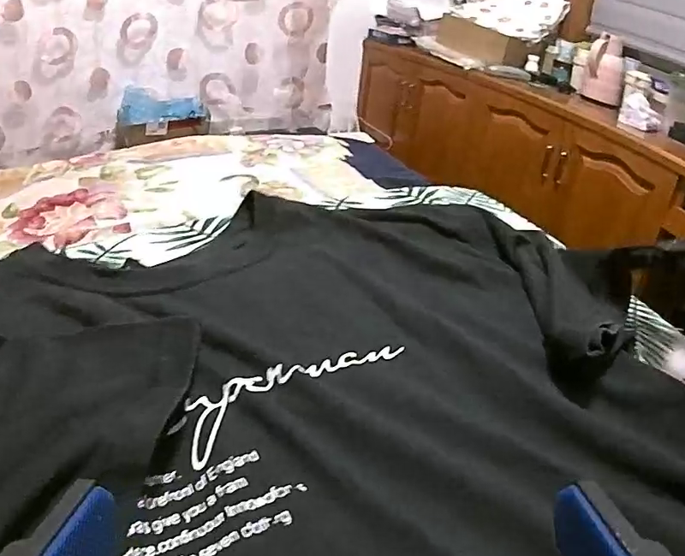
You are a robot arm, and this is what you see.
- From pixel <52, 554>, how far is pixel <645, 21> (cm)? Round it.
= 191
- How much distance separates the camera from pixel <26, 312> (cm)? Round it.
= 28
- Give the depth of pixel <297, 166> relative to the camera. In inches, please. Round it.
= 50
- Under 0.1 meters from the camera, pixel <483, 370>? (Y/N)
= N
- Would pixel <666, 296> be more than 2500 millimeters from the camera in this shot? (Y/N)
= N
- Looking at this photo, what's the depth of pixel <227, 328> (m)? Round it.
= 0.28
